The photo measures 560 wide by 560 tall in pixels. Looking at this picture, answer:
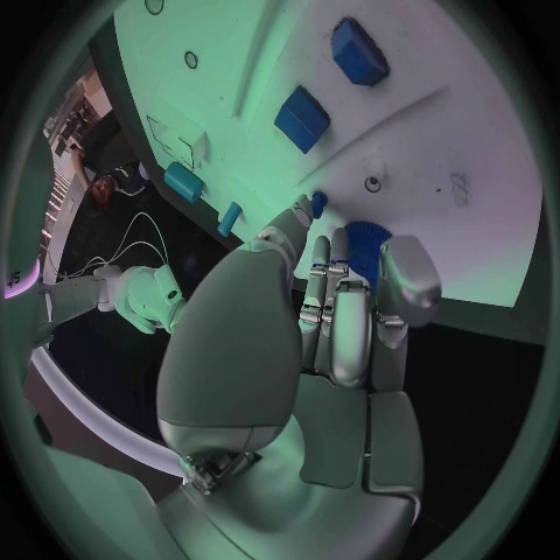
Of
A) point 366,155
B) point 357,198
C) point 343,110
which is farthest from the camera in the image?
point 357,198

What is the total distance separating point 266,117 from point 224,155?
0.272 feet

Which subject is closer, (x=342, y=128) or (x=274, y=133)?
(x=342, y=128)

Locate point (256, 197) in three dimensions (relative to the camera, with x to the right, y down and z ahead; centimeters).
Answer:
(-3.2, -7.9, 17.9)

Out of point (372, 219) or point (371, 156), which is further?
point (372, 219)

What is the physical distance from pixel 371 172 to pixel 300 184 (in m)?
0.067

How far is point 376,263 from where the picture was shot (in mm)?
125

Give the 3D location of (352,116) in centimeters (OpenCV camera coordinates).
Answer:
(3.4, -6.4, 5.7)

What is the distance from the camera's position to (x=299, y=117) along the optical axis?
58 millimetres

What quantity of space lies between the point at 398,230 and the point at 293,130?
4.02 inches

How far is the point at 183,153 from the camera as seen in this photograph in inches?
5.16

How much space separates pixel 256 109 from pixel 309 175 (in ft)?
0.186

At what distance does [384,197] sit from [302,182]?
2.60 inches

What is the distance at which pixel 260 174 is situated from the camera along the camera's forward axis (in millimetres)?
143

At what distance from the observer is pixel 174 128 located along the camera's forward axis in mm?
107

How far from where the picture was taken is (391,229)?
111 mm

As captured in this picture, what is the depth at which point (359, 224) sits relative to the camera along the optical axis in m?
0.126

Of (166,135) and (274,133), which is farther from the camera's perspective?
(166,135)

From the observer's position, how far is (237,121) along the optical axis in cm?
9.8

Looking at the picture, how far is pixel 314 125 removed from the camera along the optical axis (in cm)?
6.1

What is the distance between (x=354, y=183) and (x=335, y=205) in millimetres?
29

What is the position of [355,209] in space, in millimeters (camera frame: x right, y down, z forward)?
(60, -47, 119)

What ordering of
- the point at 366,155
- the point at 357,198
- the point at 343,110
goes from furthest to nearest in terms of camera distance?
the point at 357,198
the point at 366,155
the point at 343,110
